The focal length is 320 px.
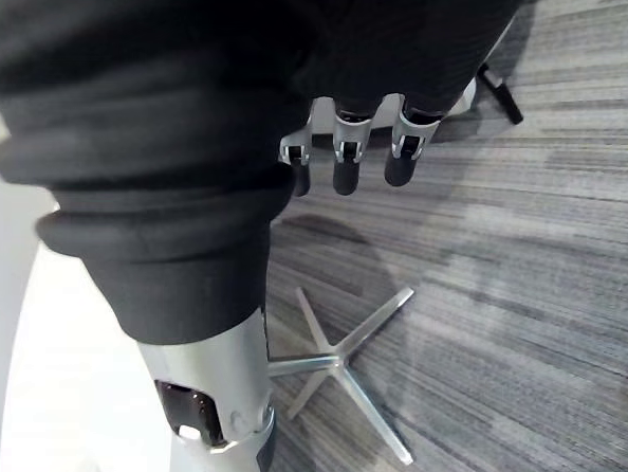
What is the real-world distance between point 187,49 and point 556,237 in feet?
2.26

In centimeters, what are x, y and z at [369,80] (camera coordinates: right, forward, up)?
(1.4, 8.1, 3.8)

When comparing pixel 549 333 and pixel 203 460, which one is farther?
pixel 549 333

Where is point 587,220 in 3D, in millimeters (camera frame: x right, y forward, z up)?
(460, 549, 25)

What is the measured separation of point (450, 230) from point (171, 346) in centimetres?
69.7

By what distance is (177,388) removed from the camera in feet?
0.22

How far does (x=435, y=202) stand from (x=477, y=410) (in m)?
0.41

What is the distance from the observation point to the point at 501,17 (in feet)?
0.23

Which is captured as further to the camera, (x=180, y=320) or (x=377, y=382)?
(x=377, y=382)

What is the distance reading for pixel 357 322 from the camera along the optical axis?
0.76 metres

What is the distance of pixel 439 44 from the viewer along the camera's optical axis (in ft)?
0.24

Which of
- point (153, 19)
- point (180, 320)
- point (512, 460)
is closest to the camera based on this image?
point (153, 19)

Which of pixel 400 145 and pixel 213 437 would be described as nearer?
pixel 213 437

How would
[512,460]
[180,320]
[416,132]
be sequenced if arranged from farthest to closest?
[512,460] > [416,132] > [180,320]

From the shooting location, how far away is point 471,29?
7.0cm

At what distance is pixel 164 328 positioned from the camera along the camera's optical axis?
62 mm

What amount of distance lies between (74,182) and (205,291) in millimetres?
28

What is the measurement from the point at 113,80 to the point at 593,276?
685mm

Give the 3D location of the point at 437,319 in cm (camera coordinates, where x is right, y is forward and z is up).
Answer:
(25.1, 65.4, -16.9)

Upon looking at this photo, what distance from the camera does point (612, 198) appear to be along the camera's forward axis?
0.53 m

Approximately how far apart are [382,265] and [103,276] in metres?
0.73

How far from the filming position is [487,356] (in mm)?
586

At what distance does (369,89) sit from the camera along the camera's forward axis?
0.277 feet
